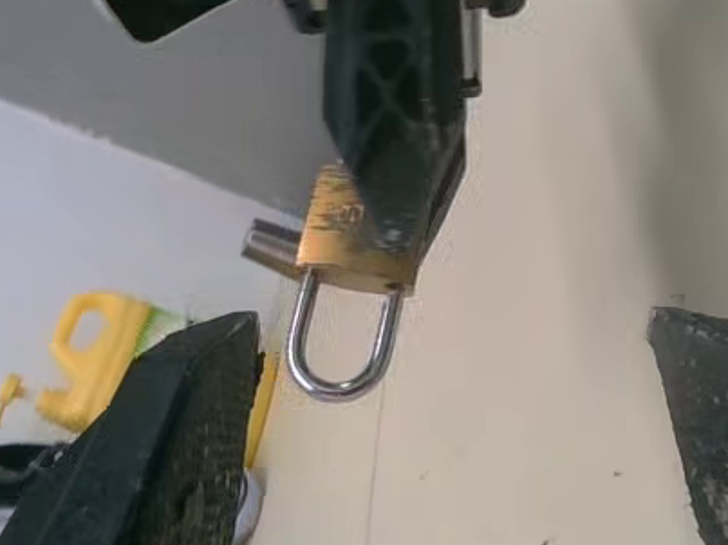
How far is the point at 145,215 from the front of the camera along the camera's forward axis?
0.890 m

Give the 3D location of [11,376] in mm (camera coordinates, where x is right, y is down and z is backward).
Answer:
(-327, 97, -673)

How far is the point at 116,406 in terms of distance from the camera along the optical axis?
72 millimetres

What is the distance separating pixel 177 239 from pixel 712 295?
0.781 meters

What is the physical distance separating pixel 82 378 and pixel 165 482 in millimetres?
627

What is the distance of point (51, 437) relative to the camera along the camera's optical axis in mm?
678

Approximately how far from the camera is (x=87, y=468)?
6.6cm

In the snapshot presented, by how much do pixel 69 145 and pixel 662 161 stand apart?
2.610ft

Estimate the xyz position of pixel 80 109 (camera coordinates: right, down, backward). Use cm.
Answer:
(-33.9, -19.6, -86.3)

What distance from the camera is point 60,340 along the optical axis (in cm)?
67.5

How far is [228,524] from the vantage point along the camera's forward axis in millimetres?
86

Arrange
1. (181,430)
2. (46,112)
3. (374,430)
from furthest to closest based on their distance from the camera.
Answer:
1. (46,112)
2. (374,430)
3. (181,430)

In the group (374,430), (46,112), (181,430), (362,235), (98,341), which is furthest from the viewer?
(46,112)

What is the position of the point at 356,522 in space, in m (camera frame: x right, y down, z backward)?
(-0.004, 0.137, -0.389)

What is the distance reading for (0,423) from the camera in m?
0.677

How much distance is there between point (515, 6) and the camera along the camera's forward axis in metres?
0.156

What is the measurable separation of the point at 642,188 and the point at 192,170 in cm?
78.9

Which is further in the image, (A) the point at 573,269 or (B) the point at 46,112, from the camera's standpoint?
(B) the point at 46,112

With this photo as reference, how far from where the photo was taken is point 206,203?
0.943 m

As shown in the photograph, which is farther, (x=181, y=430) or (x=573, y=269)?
(x=573, y=269)

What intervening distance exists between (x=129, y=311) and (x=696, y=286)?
1.858 ft

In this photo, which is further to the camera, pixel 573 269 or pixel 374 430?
pixel 374 430

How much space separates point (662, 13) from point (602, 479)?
17.8 cm
